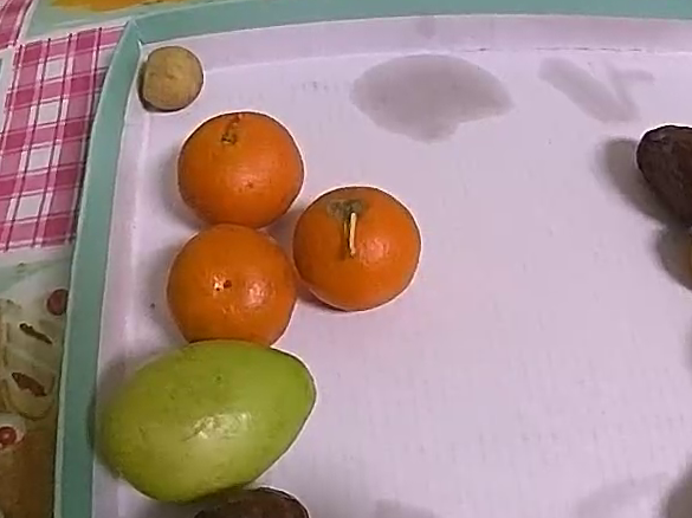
the green mango located at 206,415 width across: 37 mm
the green mango located at 206,415 major axis length: 55 mm
the tray located at 555,400 z distance from camera: 198 mm
the green mango located at 206,415 observed depth: 171 mm
